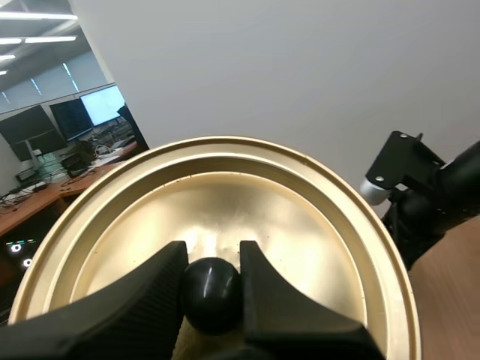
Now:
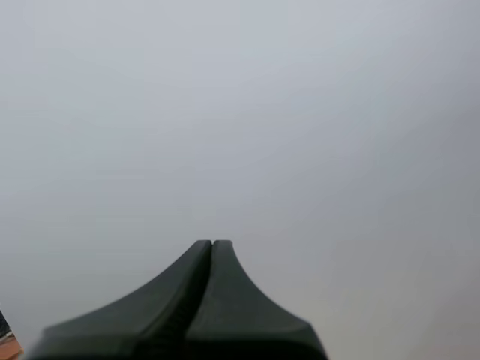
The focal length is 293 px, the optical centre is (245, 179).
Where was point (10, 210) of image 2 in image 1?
[145, 64]
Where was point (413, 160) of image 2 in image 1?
[431, 52]
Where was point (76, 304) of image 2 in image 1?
[186, 131]
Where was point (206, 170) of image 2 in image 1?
[283, 46]
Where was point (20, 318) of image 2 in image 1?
[151, 136]
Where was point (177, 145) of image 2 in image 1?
[265, 25]
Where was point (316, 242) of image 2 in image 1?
[349, 104]
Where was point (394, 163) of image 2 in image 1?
[416, 52]
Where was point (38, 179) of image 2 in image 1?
[165, 43]
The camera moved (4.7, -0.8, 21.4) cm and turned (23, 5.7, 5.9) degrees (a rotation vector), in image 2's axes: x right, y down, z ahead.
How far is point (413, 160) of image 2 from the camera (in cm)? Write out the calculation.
Match in image 1: (431, 52)
Lens distortion: small
With the camera's turn undone = (431, 52) rotated by (-23, -5.7, -5.9) degrees = (372, 166)
Shift in x = 372 − 413 = -41 px
Pixels from centre = 372 − 245 = 127 px
Depth = (focal length × move right − pixels from centre × move ahead) ÷ shift = (293 × 4.7 − 127 × 21.4) ÷ (-41) = (1377.1 − 2717.8) ÷ (-41) = -1340.7 ÷ (-41) = 32.7 cm
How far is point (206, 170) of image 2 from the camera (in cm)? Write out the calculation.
Match in image 1: (283, 46)
Lens distortion: small
With the camera's turn undone = (283, 46) rotated by (-23, -5.7, -5.9) degrees = (244, 171)
Shift in x = 244 − 206 = 38 px
Pixels from centre = 244 − 245 = -1 px
Depth = (focal length × move right − pixels from centre × move ahead) ÷ shift = (293 × 4.7 − (-1) × 21.4) ÷ 38 = (1377.1 − (-21.4)) ÷ 38 = 1398.5 ÷ 38 = 36.8 cm
